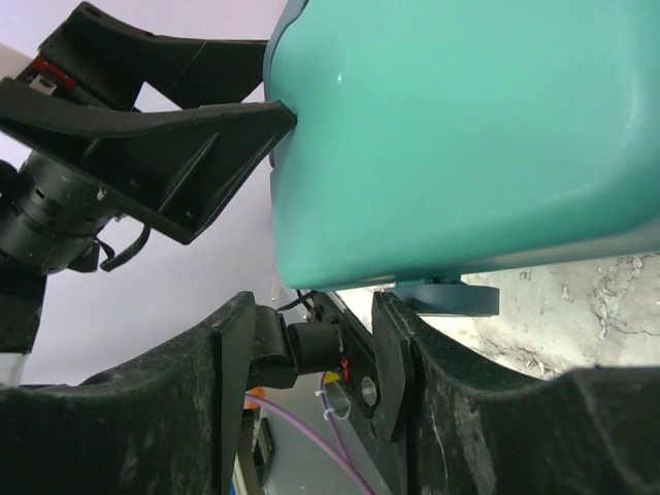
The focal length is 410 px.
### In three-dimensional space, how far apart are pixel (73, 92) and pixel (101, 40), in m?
0.045 metres

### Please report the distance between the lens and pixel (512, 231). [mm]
87 millimetres

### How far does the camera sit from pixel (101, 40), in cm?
23.2 centimetres

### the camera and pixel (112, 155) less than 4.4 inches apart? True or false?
False

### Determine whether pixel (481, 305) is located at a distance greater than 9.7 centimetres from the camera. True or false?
True

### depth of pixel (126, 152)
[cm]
18.3 centimetres

